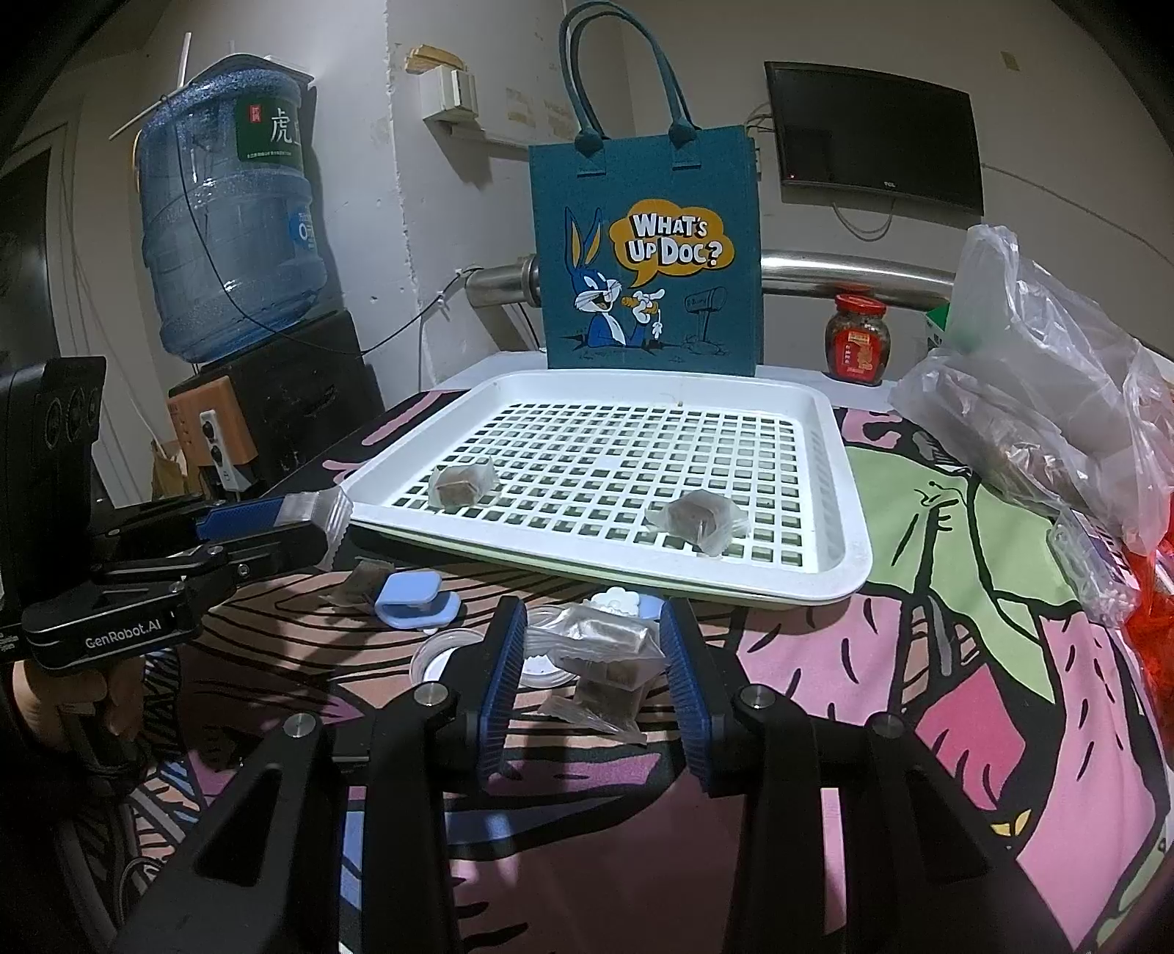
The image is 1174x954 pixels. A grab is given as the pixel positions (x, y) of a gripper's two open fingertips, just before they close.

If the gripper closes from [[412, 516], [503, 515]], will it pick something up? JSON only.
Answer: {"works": false, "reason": "misses"}

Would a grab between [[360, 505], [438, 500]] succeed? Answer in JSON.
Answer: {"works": false, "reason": "finger_hits_object"}

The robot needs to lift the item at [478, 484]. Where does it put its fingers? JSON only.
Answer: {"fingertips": [[423, 495], [511, 488]]}

